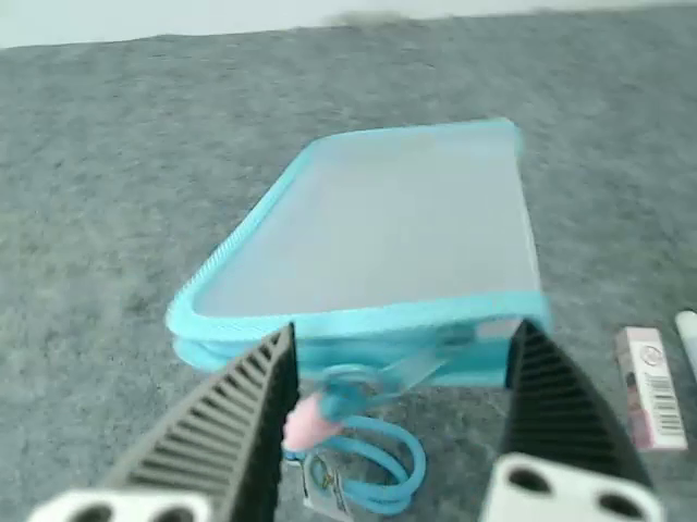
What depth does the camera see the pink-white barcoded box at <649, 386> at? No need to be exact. 23 cm
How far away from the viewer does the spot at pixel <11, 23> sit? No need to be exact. 34 cm
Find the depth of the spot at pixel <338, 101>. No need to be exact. 31 cm
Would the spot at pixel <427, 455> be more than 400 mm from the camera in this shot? no
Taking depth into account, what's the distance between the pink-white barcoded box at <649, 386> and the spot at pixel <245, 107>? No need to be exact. 27 cm
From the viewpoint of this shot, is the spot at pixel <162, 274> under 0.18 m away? no
